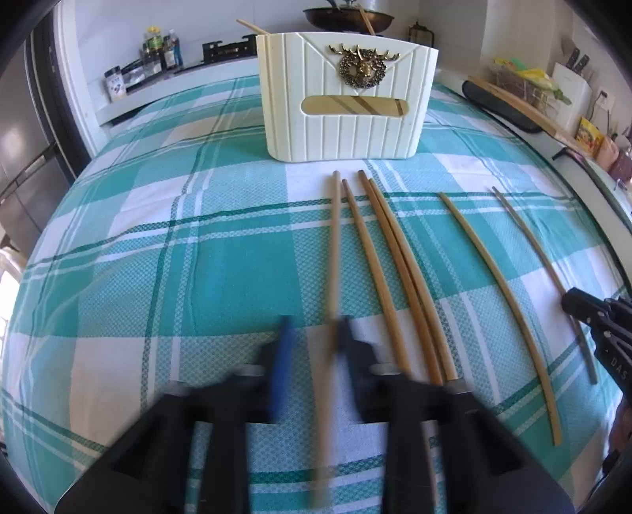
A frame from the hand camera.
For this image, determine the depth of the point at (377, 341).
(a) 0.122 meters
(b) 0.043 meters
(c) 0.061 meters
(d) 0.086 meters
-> a
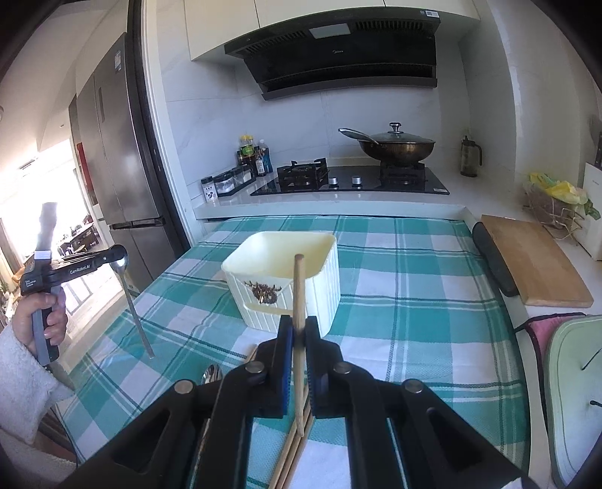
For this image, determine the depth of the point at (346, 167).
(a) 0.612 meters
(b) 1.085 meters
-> b
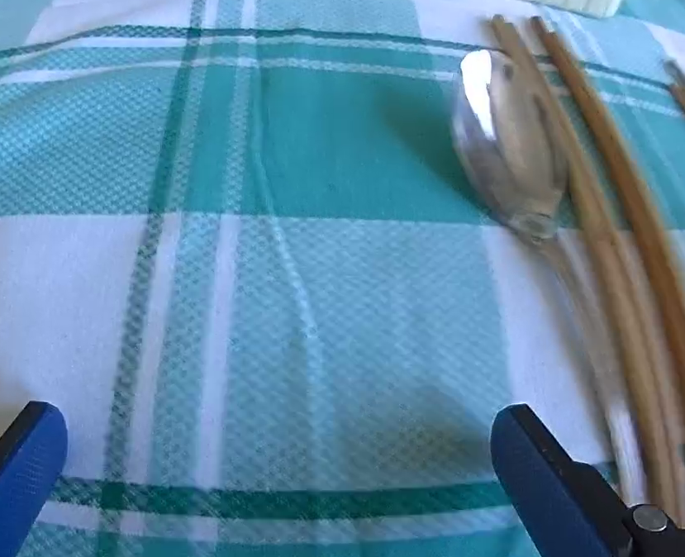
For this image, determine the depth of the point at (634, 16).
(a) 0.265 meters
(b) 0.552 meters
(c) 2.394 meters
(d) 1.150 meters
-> a
